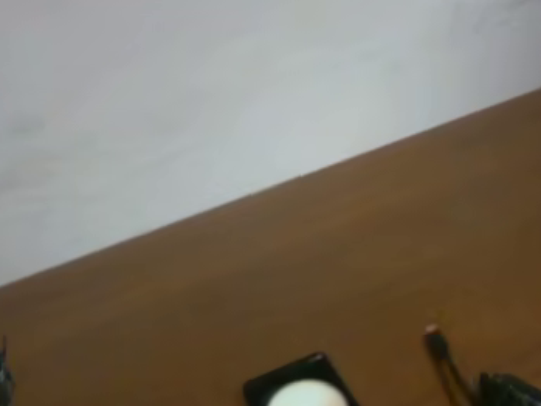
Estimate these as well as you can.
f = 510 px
As for the surface at (237,378) and the surface at (47,352), the farther away is the surface at (47,352).
Straight-line distance, the surface at (464,253) to the surface at (434,129): 29 centimetres.
The distance of the surface at (326,284) from the surface at (47,352) is about 27 centimetres.
distance from the surface at (292,45) to the surface at (270,296) is roughly 31 centimetres
The surface at (326,284) is at a depth of 47 centimetres.
The scene depth at the surface at (292,45) is 61 centimetres.
Of the surface at (434,129) and the surface at (464,253), the more distant from the viewpoint is the surface at (434,129).
